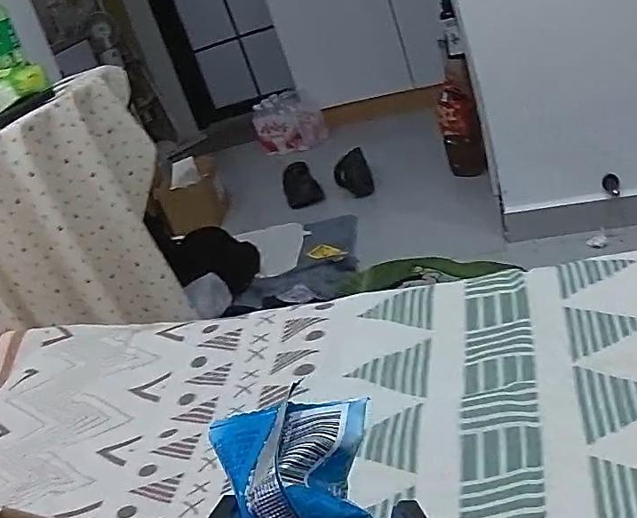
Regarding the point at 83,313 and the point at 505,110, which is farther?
the point at 505,110

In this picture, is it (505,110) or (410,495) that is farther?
(505,110)

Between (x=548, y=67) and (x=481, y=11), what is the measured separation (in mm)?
190

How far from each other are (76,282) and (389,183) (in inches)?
52.18

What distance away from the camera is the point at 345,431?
0.463 feet

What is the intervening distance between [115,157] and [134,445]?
1.947 feet

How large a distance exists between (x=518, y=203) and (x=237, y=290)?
72.8 cm

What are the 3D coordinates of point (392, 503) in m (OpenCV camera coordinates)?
(0.048, 0.155, 0.402)

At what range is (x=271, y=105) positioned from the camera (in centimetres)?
260.3

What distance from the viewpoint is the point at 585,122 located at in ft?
4.566

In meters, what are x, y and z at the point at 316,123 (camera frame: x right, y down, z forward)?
(-0.007, -0.536, 2.592)

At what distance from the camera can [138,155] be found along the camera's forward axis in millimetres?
1039

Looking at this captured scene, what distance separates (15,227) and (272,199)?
4.696ft

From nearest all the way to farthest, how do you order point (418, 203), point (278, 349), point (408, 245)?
point (278, 349) → point (408, 245) → point (418, 203)

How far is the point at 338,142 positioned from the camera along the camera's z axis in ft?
8.349

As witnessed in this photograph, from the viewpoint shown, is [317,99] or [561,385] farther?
[317,99]

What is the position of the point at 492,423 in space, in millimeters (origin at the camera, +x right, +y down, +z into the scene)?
(119, 110, 430)

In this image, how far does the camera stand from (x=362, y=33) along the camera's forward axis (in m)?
2.567

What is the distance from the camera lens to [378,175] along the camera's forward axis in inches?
85.12

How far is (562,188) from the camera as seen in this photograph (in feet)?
4.876

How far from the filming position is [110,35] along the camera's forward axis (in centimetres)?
300.2

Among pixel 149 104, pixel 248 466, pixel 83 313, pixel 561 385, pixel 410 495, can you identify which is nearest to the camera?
pixel 248 466

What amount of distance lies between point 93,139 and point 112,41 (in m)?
2.360
